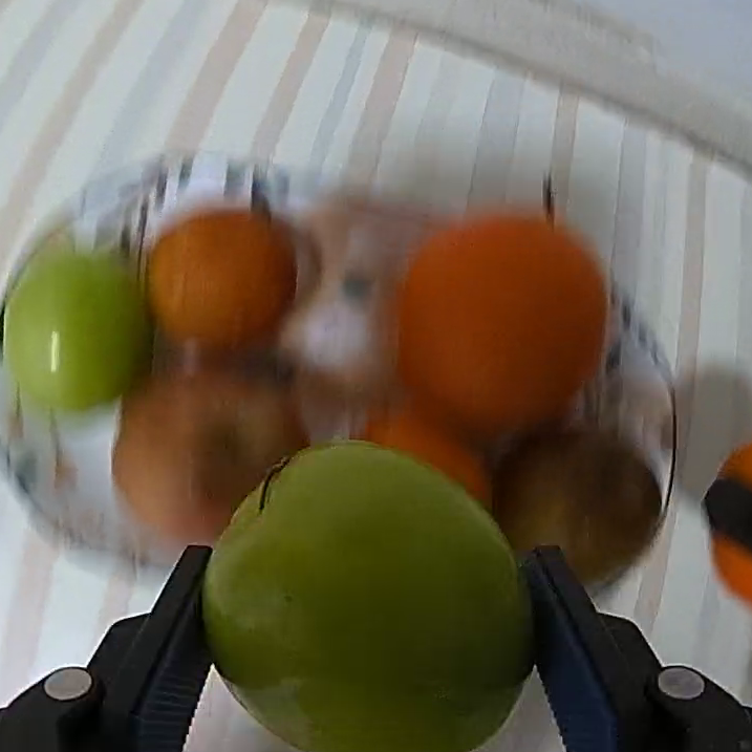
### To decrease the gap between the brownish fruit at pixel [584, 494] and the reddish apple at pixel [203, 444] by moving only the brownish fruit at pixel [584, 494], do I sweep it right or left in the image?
Left.

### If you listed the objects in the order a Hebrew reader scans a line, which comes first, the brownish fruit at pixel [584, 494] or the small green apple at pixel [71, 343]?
The brownish fruit.

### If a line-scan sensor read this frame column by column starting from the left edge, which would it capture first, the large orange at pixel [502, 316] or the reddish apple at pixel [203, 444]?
The reddish apple.

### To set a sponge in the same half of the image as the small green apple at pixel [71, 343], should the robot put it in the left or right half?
Left.

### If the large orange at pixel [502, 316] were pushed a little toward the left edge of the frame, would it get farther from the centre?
No.

